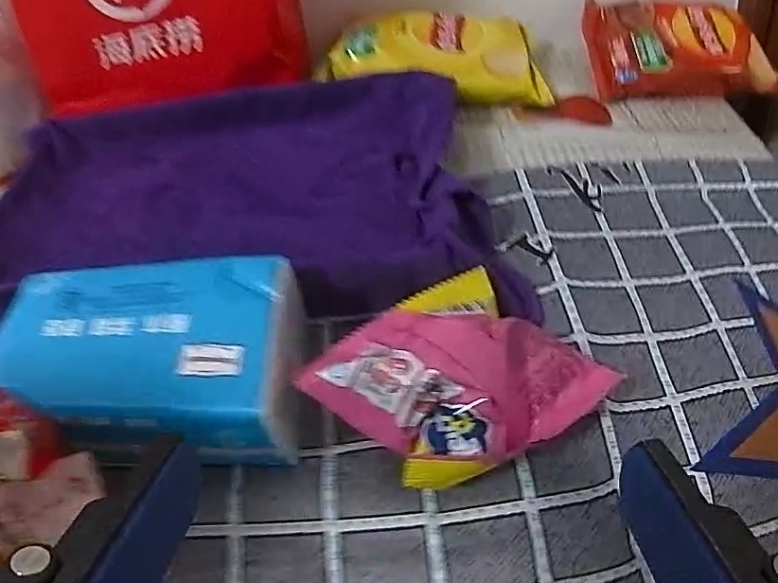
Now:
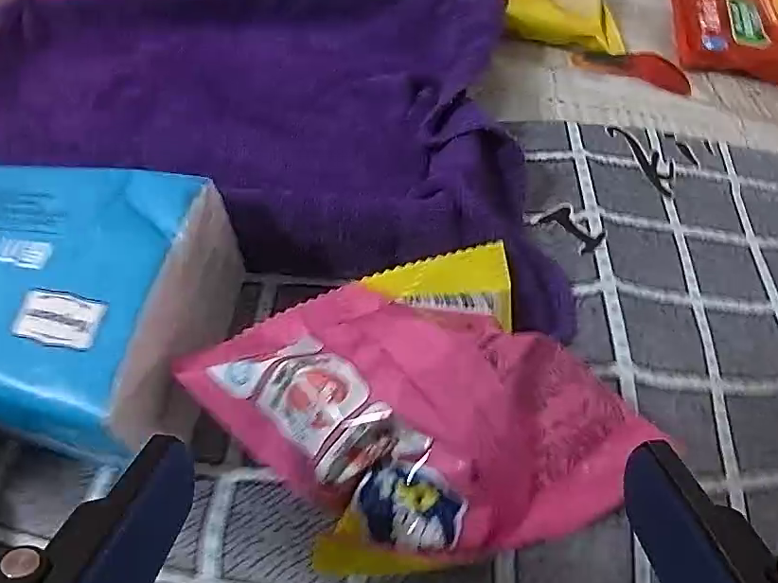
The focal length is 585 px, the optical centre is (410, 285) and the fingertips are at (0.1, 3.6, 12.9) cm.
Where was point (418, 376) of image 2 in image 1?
[450, 350]
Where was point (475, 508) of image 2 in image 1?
[497, 426]
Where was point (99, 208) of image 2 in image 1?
[213, 286]
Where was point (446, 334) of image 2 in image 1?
[461, 325]
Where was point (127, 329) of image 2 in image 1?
[261, 358]
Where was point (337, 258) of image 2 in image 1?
[373, 297]
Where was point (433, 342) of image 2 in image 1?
[454, 330]
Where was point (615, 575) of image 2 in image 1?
[599, 470]
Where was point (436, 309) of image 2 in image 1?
[450, 314]
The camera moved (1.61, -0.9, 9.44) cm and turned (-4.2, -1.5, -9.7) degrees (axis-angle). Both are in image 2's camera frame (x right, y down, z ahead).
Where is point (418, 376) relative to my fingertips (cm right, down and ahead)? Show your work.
Match in image 1: (450, 350)
Lens distortion: small
Corrected for the turn = (450, 350) rotated by (4.2, 1.5, 9.7) degrees = (457, 314)
Parallax in y = 314 − 376 = -62 px
Pixels from centre = 314 − 285 = 29 px
Depth = (focal length × move down − pixels from centre × move ahead) / parallax = (585 × (-0.9) − 29 × 9.44) / (-62) = (-526.5 − 273.76) / (-62) = -800.26 / (-62) = 12.9 cm
Right of the camera = (x − centre x) × depth / focal length = (418 − 410) × 12.9 / 585 = 0.2 cm
Down from the camera = (y − centre y) × depth / focal length = (376 − 285) × 12.9 / 585 = 2.0 cm
Offset = (right, down, depth) − fingertips = (0.2, 2.0, 12.9) − (0.1, 3.6, 12.9) = (0.1, -1.6, 0.0) cm
If I closed now, would that point be between the fingertips? maybe
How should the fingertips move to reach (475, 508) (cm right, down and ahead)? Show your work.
Match in image 1: (497, 426)
Lens distortion: small
Corrected for the turn = (497, 426) rotated by (4.2, 1.5, 9.7) degrees = (490, 396)
Parallax in y = 396 − 508 = -112 px
Pixels from centre = 396 − 285 = 111 px
Depth = (focal length × move down − pixels from centre × move ahead) / parallax = (585 × (-0.9) − 111 × 9.44) / (-112) = (-526.5 − 1047.84) / (-112) = -1574.34 / (-112) = 14.1 cm
Right of the camera ≈ 1.7 cm
Down from the camera ≈ 5.7 cm
Offset = (right, down, depth) − fingertips = (1.7, 5.7, 14.1) − (0.1, 3.6, 12.9) = (1.6, 2.1, 1.2) cm
If I closed now, would that point be between the fingertips? no
